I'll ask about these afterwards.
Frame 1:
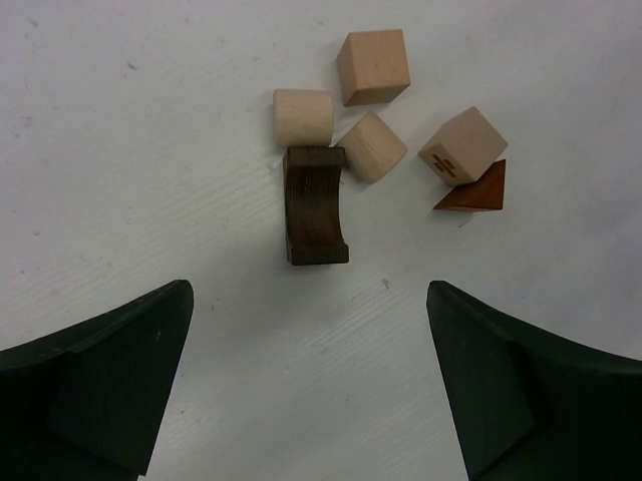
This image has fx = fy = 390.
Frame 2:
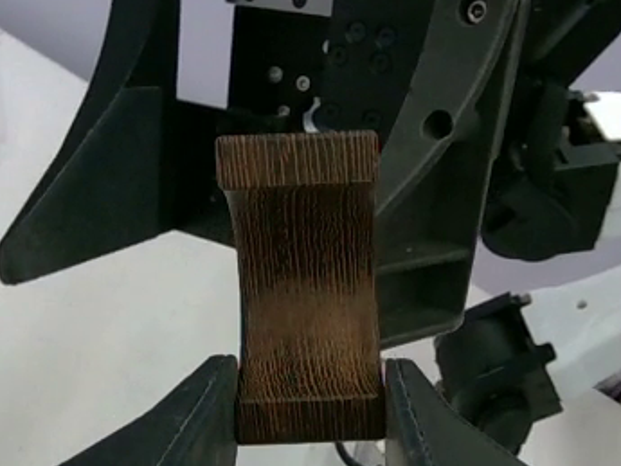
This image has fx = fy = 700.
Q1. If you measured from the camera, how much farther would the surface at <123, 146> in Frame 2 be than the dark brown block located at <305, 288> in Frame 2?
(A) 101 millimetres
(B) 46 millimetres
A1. A

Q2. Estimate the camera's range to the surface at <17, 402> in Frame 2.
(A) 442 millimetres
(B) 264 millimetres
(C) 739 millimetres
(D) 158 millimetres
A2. A

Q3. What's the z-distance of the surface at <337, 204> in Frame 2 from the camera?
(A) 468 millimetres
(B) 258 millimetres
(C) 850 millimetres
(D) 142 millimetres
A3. D

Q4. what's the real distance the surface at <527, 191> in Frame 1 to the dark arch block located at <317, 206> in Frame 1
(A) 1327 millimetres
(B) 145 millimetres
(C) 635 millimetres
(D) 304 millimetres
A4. B

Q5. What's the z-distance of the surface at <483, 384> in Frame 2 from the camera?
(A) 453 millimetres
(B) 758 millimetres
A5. A

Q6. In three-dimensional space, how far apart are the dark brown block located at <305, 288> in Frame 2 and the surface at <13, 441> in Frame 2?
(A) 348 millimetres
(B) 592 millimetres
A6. A

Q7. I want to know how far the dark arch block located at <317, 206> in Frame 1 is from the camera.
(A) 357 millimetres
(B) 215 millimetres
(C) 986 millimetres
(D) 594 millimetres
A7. B

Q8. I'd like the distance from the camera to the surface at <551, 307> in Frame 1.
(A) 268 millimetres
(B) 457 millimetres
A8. A

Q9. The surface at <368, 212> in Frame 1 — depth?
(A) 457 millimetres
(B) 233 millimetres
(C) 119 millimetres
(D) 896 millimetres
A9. B

